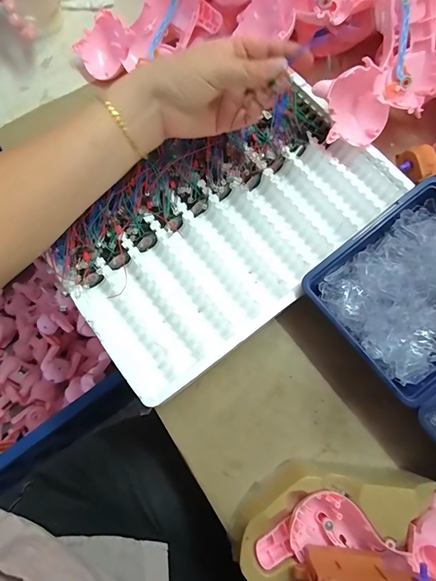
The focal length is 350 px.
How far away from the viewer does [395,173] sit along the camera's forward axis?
0.368 metres

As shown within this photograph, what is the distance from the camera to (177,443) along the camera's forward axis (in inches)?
13.31

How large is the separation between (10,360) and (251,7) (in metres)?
0.963

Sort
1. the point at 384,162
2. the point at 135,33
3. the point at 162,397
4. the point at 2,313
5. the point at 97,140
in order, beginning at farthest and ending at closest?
1. the point at 2,313
2. the point at 135,33
3. the point at 384,162
4. the point at 162,397
5. the point at 97,140

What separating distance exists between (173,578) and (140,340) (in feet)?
0.742

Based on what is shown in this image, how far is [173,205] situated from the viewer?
362 millimetres

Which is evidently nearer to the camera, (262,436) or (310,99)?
(262,436)

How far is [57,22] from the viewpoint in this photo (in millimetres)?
474

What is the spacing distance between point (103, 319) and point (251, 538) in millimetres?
226

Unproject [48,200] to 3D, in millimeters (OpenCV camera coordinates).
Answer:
(-132, -70, 273)

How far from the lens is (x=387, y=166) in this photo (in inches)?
14.59

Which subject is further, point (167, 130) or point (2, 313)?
point (2, 313)

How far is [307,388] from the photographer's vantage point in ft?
1.144

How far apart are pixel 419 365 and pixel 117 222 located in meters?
0.309

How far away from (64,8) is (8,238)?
41.0cm

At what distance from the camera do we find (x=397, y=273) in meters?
0.319

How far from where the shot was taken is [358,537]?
0.291m

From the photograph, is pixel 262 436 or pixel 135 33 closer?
pixel 262 436

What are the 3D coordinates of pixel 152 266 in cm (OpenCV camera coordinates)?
(-6.9, -2.6, 36.6)

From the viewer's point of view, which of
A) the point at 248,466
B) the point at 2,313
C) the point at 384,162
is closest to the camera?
the point at 248,466

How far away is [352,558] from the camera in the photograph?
26.8cm

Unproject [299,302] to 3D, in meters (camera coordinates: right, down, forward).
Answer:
(0.085, 0.012, 0.366)

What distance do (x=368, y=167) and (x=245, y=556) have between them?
15.52 inches
